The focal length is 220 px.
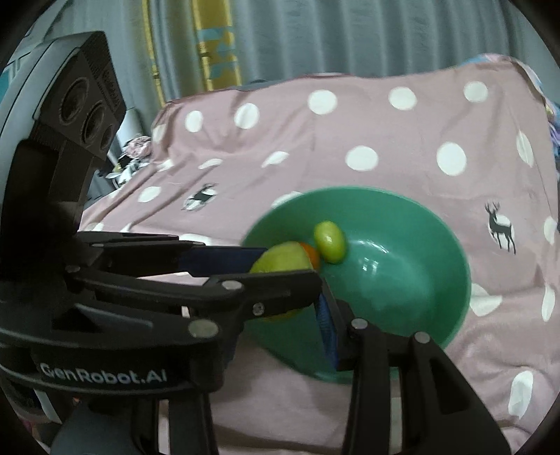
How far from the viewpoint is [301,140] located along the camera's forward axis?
1.553 ft

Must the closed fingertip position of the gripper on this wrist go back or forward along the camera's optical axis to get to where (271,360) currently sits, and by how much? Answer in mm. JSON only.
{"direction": "forward", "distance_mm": 42}

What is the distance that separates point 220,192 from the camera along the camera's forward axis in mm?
418

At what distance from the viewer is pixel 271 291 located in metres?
0.078

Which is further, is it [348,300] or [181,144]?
[181,144]

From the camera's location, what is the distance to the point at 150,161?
0.617 meters

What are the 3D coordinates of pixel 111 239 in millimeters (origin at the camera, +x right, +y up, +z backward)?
(-100, -6, -97)

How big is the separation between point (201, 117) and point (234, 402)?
66.2 cm

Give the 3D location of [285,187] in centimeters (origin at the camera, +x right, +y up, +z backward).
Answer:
(0.7, 7.8, -39.2)

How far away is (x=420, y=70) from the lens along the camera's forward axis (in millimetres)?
563

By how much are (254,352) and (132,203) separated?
1.589 feet

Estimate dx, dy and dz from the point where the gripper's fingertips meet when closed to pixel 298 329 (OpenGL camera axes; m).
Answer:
(0.013, -0.047, -0.036)

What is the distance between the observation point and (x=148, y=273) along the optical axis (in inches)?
4.16

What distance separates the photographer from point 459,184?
30.3cm

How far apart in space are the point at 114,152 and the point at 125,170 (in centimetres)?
85.7

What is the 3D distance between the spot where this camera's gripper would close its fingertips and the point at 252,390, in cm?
11.1

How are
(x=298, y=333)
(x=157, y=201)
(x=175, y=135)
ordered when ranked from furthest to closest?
(x=175, y=135), (x=157, y=201), (x=298, y=333)

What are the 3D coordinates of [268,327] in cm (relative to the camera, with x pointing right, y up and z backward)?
(-0.9, -7.4, -15.1)

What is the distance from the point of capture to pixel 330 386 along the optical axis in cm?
14.5

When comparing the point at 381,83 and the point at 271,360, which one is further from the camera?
the point at 381,83

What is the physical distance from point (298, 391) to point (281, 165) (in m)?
0.409

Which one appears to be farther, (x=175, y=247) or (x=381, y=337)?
(x=175, y=247)

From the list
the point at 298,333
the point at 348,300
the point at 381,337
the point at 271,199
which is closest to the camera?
the point at 381,337

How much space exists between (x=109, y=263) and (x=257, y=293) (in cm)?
8.0

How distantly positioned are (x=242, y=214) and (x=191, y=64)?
0.979 metres

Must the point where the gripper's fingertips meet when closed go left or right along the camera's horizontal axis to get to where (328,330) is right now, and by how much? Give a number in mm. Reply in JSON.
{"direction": "right", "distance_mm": 18}

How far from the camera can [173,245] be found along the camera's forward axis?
4.47 inches
